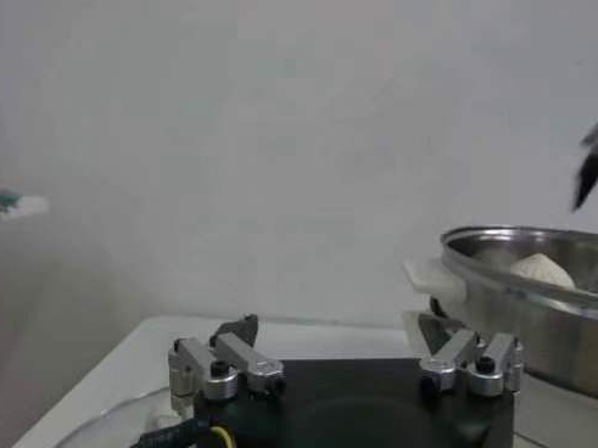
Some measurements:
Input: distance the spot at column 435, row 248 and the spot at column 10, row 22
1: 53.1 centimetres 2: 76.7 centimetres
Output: 2: 76.7 centimetres
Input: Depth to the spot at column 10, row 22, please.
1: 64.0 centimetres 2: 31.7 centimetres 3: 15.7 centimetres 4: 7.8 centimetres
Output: 1: 64.0 centimetres
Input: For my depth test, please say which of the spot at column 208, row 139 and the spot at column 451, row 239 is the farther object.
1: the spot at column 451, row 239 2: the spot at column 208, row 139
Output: 2: the spot at column 208, row 139
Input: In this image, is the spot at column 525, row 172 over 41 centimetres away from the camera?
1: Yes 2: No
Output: 1: Yes
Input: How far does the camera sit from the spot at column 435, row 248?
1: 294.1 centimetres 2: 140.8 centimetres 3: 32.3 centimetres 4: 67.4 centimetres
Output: 4: 67.4 centimetres
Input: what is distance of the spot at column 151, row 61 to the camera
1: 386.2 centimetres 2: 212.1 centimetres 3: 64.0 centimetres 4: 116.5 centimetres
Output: 3: 64.0 centimetres
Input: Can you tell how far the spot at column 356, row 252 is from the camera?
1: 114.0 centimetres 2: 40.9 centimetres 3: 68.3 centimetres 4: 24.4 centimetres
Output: 3: 68.3 centimetres
